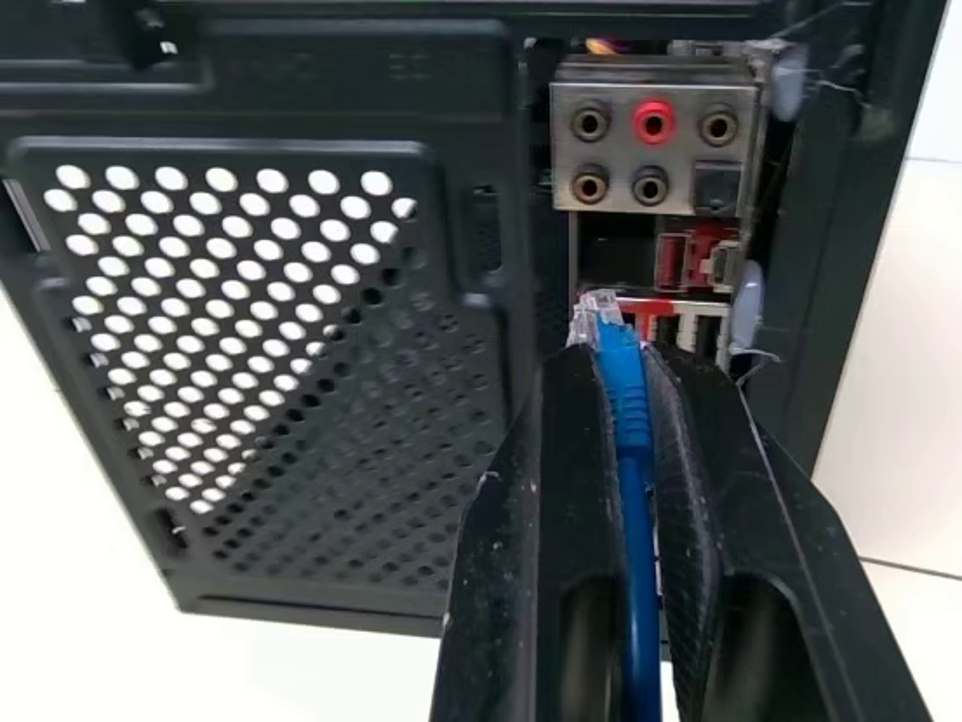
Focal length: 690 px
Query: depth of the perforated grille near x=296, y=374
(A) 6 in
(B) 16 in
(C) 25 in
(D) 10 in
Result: A
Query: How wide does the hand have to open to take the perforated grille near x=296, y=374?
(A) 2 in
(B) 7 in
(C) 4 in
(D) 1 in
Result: C
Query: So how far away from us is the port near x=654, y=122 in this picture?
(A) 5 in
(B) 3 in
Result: A
